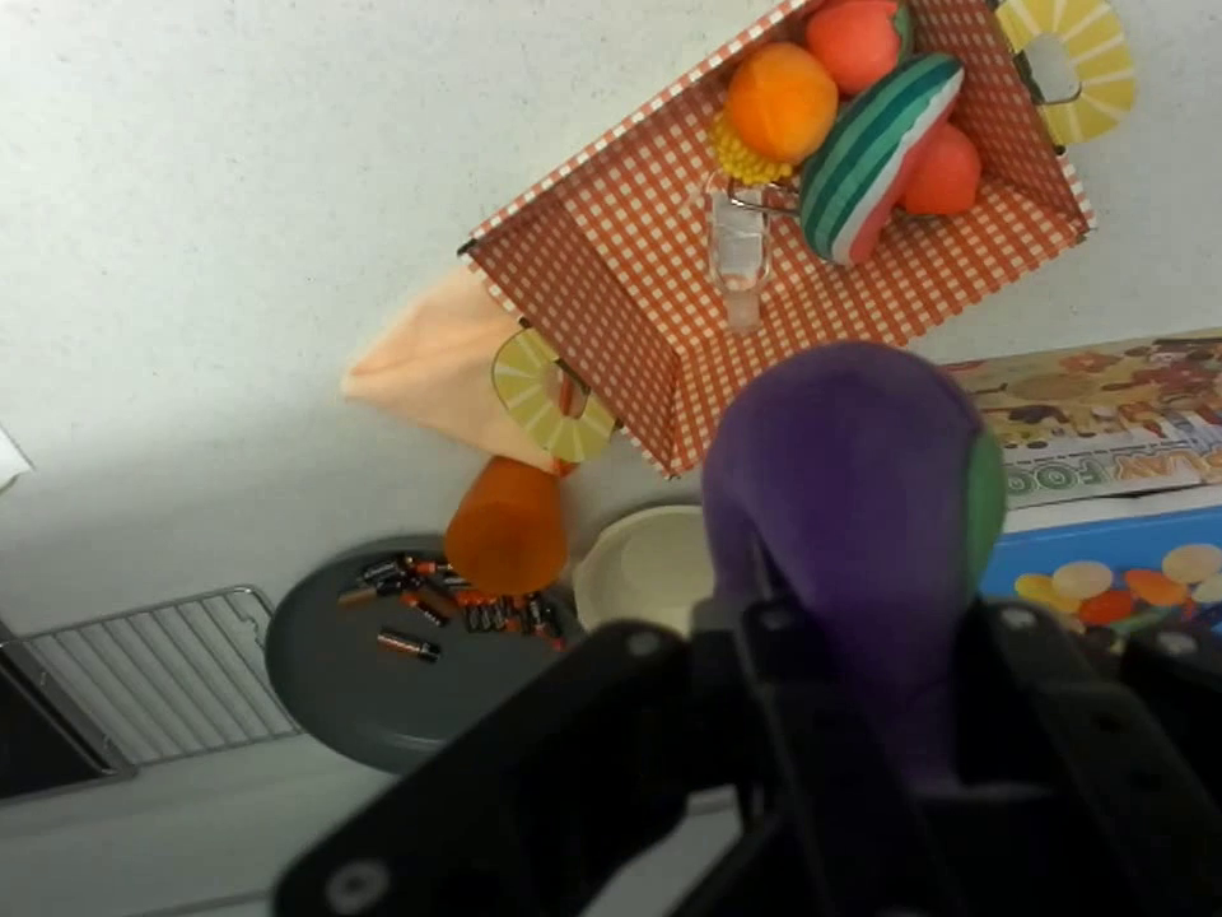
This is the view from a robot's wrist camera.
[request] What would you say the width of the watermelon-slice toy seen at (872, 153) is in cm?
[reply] Somewhere near 4.1 cm.
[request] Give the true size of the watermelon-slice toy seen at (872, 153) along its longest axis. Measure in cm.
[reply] Roughly 11.3 cm.
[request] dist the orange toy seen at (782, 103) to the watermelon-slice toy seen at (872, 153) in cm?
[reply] Straight line: 5.1 cm.
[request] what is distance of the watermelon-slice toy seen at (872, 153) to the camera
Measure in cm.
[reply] Around 46.0 cm.
